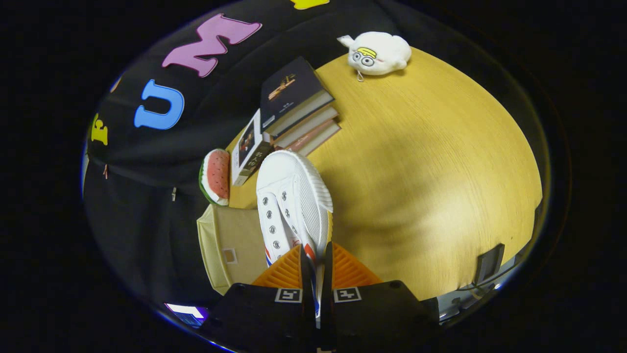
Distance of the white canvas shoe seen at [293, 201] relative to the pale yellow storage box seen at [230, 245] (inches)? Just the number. 9.7
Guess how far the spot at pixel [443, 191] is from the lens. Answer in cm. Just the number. 19.8
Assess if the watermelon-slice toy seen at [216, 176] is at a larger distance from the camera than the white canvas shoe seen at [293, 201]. Yes.
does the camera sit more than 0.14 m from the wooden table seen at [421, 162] Yes.
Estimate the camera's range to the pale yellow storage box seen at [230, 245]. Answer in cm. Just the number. 27.9
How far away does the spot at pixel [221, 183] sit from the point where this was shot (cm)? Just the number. 59.8
